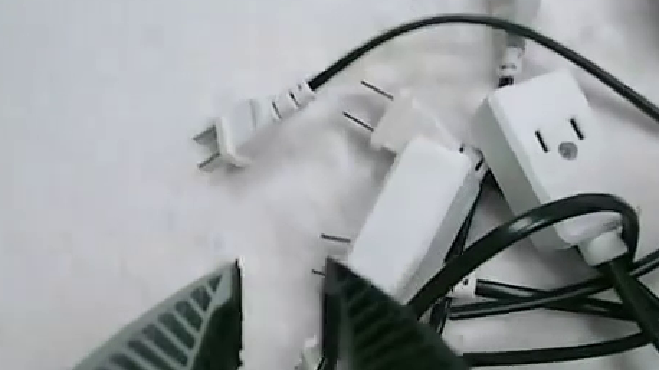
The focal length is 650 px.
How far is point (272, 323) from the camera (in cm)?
23.0
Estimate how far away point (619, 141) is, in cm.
20.3
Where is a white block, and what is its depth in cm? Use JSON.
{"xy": [416, 213], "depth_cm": 20.3}
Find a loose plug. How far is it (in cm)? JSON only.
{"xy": [245, 124], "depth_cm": 23.7}
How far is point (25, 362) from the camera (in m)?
0.265
